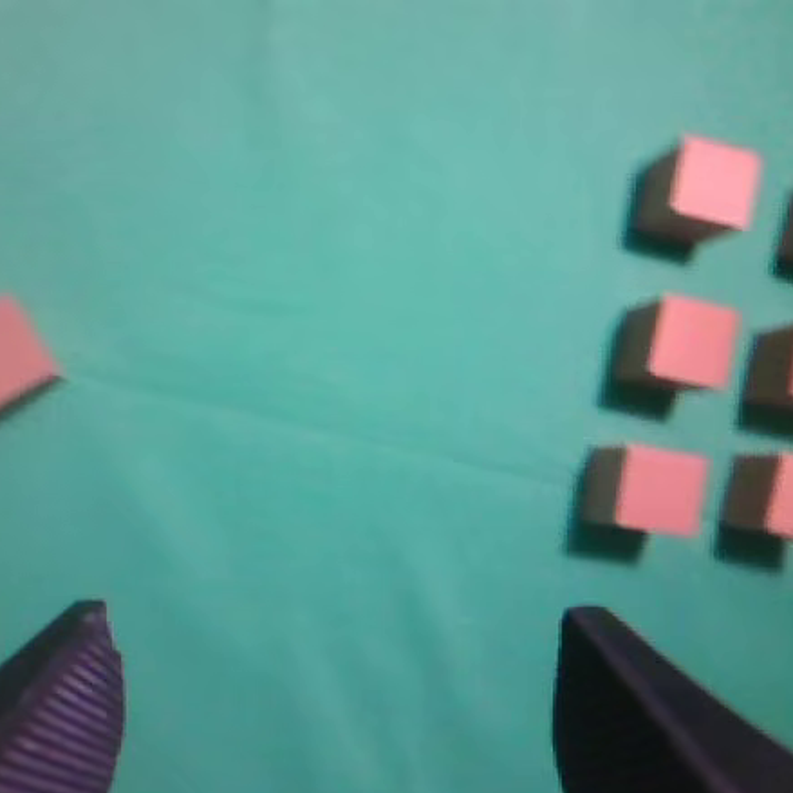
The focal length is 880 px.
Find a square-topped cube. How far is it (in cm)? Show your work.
Location: (701, 190)
Edge pixels: (643, 178), (754, 206)
Apparent span = √((754 − 643)² + (206 − 178)²) = 114 px
True span ≈ 4.1 cm
Depth = focal length × true span / apparent span = 880 × 4.1 / 114 = 31.6 cm
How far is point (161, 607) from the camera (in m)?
0.32
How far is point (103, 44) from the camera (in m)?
0.32
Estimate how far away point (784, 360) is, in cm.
33.7
